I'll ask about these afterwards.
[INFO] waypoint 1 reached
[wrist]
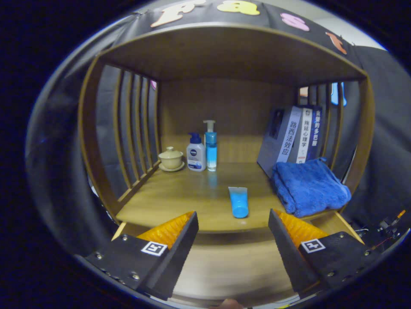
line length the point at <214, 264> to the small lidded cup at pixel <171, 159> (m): 0.368
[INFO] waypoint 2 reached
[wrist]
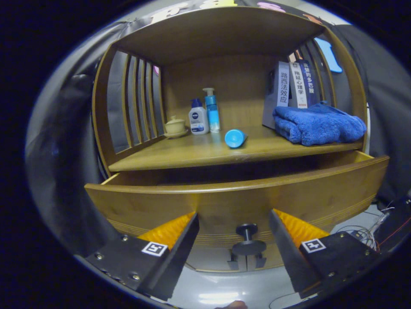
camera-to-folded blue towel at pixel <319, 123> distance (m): 0.164
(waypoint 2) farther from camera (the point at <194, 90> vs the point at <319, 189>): point at <194, 90>
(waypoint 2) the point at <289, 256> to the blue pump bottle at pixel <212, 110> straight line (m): 0.467
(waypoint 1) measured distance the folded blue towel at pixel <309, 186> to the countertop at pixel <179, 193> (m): 0.310
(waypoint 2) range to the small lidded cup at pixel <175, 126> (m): 0.465
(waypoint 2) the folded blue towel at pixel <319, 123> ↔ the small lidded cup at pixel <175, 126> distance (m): 0.413
